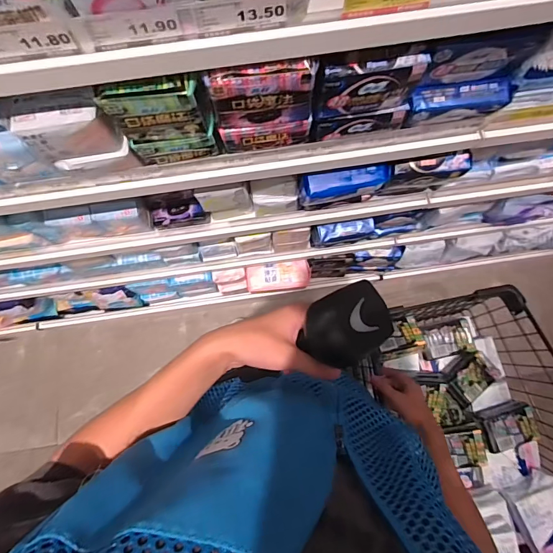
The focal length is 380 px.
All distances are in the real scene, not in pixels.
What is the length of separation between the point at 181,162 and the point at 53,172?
7.59 inches

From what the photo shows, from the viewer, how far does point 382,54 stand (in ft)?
1.48

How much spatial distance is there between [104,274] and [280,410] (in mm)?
947

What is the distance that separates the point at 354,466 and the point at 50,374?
171.3 centimetres

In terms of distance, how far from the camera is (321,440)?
0.34 meters

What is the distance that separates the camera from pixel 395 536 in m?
0.25

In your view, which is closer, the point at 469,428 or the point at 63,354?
the point at 469,428

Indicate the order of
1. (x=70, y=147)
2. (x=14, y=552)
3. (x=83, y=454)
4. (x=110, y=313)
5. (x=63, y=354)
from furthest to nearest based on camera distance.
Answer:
(x=63, y=354)
(x=110, y=313)
(x=70, y=147)
(x=83, y=454)
(x=14, y=552)

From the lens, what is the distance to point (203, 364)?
0.36 meters

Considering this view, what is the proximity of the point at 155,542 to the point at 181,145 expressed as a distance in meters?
0.48

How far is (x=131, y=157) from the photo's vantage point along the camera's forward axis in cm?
56.9

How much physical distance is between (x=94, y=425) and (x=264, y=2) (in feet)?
1.39

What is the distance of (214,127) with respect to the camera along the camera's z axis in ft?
1.73

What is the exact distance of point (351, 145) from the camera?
2.038 ft

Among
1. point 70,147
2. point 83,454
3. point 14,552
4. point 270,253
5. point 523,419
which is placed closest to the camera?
point 14,552

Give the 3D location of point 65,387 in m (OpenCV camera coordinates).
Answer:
(-0.900, 0.471, 1.659)

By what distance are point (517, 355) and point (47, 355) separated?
172.0cm

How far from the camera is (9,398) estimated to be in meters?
1.67

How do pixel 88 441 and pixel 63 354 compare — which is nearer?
pixel 88 441

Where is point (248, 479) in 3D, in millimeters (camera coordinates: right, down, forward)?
(-17, 127, 246)

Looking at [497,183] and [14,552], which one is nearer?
[14,552]

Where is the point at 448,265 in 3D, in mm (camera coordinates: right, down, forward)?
(644, -44, 1432)

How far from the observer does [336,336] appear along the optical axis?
35.6cm
